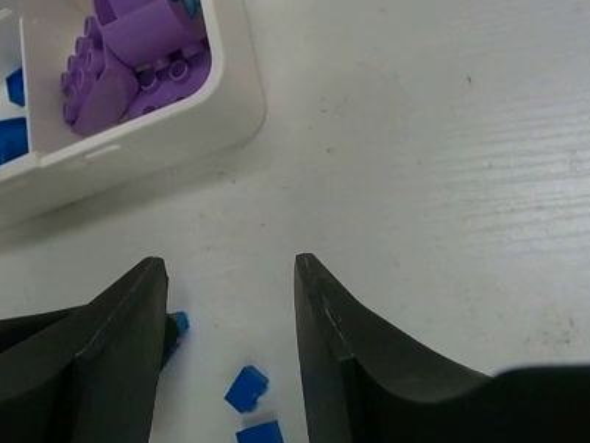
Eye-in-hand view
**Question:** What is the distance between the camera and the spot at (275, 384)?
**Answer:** 235mm.

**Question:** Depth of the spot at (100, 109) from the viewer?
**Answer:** 257mm.

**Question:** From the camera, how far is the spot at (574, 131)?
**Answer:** 208mm.

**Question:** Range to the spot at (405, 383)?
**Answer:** 72mm.

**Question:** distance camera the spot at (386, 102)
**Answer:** 234mm.

